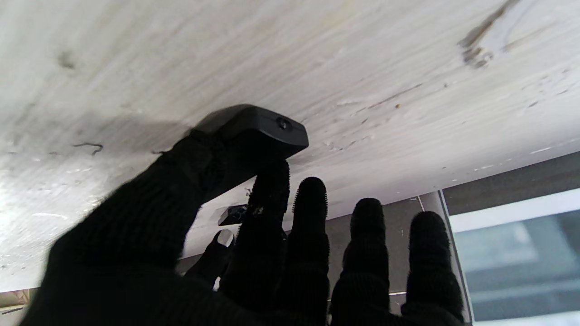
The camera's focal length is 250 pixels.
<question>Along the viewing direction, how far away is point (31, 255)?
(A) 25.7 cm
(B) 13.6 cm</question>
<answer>A</answer>
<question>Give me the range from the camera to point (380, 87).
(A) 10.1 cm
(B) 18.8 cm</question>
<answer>A</answer>
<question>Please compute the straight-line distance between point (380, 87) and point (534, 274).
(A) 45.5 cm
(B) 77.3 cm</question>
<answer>A</answer>
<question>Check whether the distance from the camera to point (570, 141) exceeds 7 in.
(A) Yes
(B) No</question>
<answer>A</answer>
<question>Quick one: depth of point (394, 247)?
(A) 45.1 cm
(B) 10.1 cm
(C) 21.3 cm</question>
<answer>A</answer>
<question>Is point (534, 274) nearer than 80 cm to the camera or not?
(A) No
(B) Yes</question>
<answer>B</answer>
